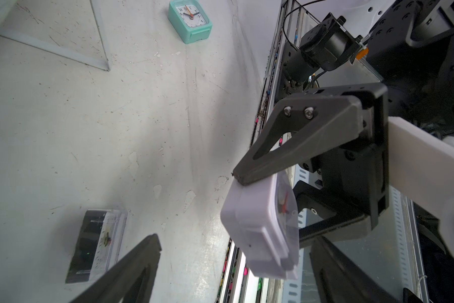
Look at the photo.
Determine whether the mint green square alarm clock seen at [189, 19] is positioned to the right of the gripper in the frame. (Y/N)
N

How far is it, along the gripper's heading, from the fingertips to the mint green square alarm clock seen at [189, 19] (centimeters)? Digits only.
32.6

